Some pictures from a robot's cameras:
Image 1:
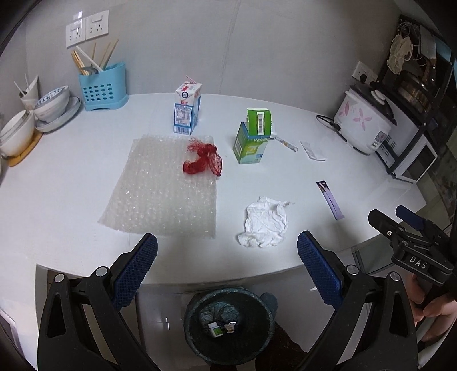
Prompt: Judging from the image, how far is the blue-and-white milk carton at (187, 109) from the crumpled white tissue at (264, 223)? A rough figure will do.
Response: Roughly 26cm in a straight line.

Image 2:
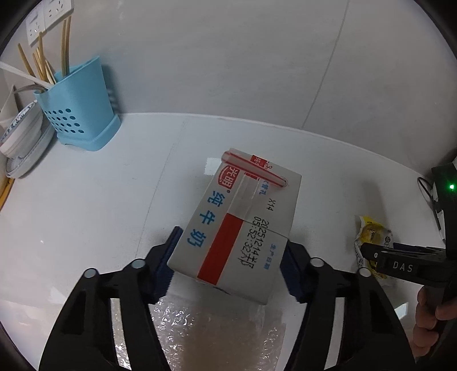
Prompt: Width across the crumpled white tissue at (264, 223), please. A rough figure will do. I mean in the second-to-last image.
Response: About 7cm across.

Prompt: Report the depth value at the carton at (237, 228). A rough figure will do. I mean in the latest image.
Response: Roughly 7cm from the viewpoint.

